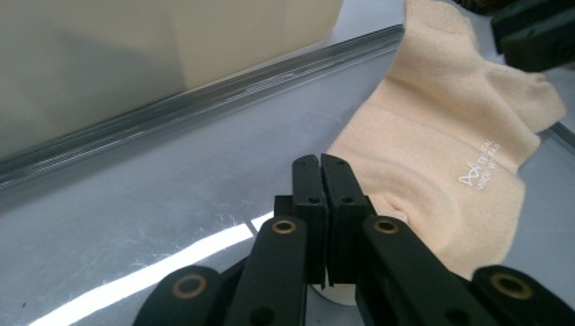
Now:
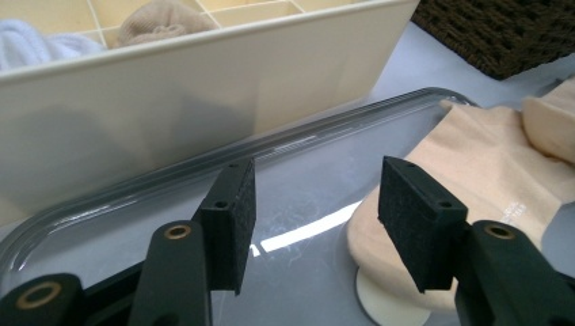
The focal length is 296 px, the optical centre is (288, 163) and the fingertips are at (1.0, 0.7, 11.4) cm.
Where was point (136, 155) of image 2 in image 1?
[23, 114]
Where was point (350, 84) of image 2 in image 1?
[300, 25]
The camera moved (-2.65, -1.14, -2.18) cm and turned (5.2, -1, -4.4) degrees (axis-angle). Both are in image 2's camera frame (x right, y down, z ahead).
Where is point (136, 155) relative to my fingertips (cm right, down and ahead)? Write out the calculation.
Same point in image 1: (23, 114)
Lens distortion: small
Corrected for the turn = (23, 114) rotated by (-5.2, 1, 4.4) degrees = (39, 122)
Disparity in x = 39 − 136 = -97 px
Pixels from centre = 39 − 288 = -249 px
Depth = (focal length × move right − pixels from centre × move ahead) ÷ disparity = (296 × (-2.65) − (-249) × (-2.18)) ÷ (-97) = (-784.4 − 542.82) ÷ (-97) = -1327.22 ÷ (-97) = 13.7 cm
Right of the camera = (x − centre x) × depth ÷ focal length = (136 − 288) × 13.7 ÷ 296 = -7.0 cm
Down from the camera = (y − centre y) × depth ÷ focal length = (155 − 163) × 13.7 ÷ 296 = -0.4 cm
Offset = (right, down, depth) − fingertips = (-7.0, -0.4, 13.7) − (1.0, 0.7, 11.4) = (-8.0, -1.1, 2.3) cm
If I closed now, would that point be between the fingertips? no
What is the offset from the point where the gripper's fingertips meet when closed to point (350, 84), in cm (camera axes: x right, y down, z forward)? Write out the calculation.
Same point in image 1: (300, 25)
Lens distortion: small
Corrected for the turn = (300, 25) rotated by (-5.2, 1, 4.4) degrees = (314, 58)
Disparity in x = 314 − 350 = -36 px
Pixels from centre = 314 − 288 = 26 px
Depth = (focal length × move right − pixels from centre × move ahead) ÷ disparity = (296 × (-2.65) − 26 × (-2.18)) ÷ (-36) = (-784.4 − (-56.68)) ÷ (-36) = -727.72 ÷ (-36) = 20.2 cm
Right of the camera = (x − centre x) × depth ÷ focal length = (350 − 288) × 20.2 ÷ 296 = 4.2 cm
Down from the camera = (y − centre y) × depth ÷ focal length = (84 − 163) × 20.2 ÷ 296 = -5.4 cm
Offset = (right, down, depth) − fingertips = (4.2, -5.4, 20.2) − (1.0, 0.7, 11.4) = (3.2, -6.1, 8.8) cm
If I closed now, would that point be between the fingertips? no
